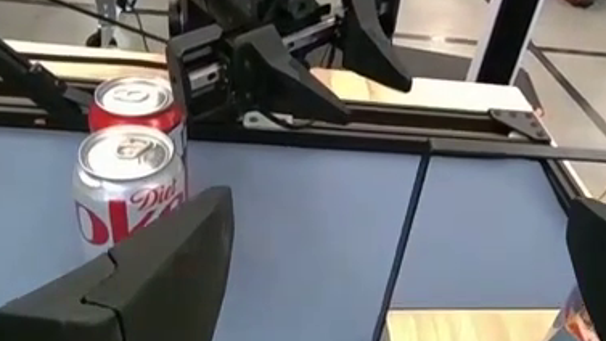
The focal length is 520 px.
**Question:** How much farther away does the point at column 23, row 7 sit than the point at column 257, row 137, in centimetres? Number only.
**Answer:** 206.9

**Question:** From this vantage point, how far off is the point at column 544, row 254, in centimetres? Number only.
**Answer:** 46.3

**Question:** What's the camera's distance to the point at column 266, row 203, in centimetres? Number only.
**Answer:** 48.6

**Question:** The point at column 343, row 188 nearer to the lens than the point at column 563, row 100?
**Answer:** Yes

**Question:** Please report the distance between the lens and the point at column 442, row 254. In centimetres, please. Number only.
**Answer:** 45.4

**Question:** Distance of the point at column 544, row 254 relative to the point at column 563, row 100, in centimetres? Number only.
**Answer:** 230.2

